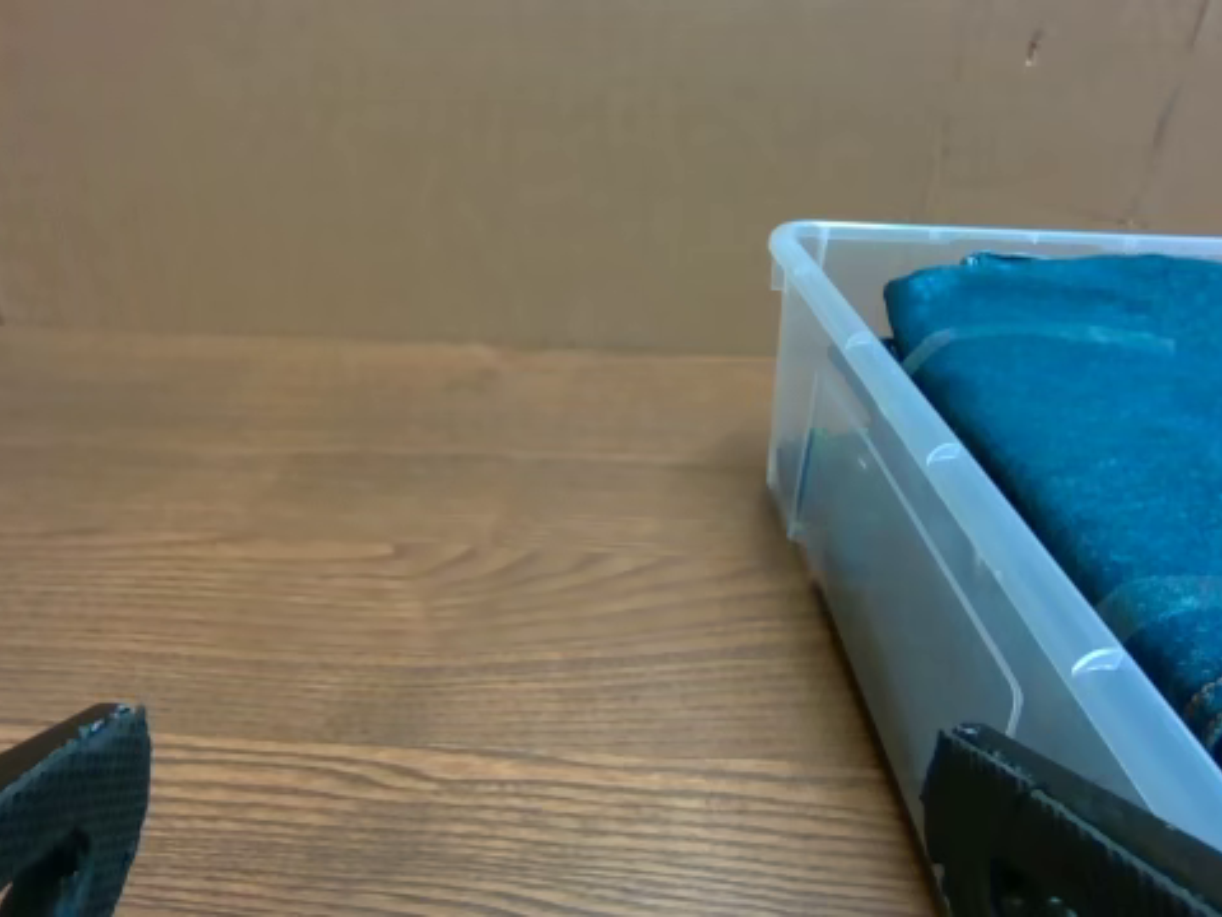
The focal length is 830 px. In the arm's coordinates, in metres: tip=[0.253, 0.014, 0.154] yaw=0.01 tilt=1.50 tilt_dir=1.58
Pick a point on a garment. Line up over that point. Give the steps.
Garment: pixel (1139, 380)
Spot straight below the gripper: below the image
Gap right in the image ≈ 0.210 m
Gap up in the image ≈ 0.198 m
Image right, in the arm's axes = (cos(yaw), sin(yaw)) = (cos(0.01), sin(0.01)) = (1.000, 0.010)
Image up, in the arm's axes = (-sin(yaw), cos(yaw)) = (-0.010, 1.000)
Move = gap right × image right + gap up × image up = 0.210 × (1.000, 0.010) + 0.198 × (-0.010, 1.000) = (0.208, 0.200) m
New position = tip + move = (0.253, 0.014) + (0.208, 0.200) = (0.461, 0.214) m
Length of the move = √(0.208² + 0.200²) = 0.289 m
Lined up to begin with (within 0.02 m)? 0.289 ≥ 0.02, so no
